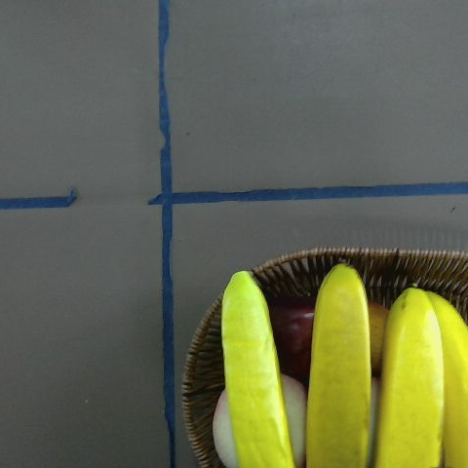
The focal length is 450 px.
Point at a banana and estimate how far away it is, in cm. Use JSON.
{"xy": [251, 360], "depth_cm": 28.9}
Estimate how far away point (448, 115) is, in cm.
37.3
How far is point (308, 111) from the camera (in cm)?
38.7
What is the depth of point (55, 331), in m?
0.414
